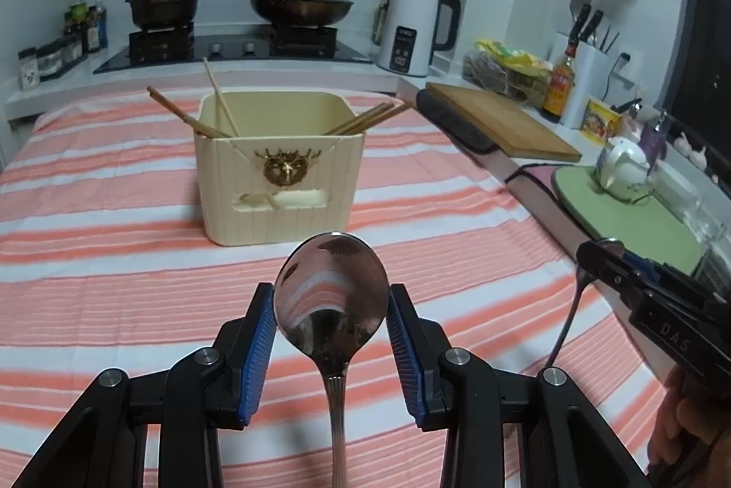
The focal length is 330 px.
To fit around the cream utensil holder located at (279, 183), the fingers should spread 15.1 cm.
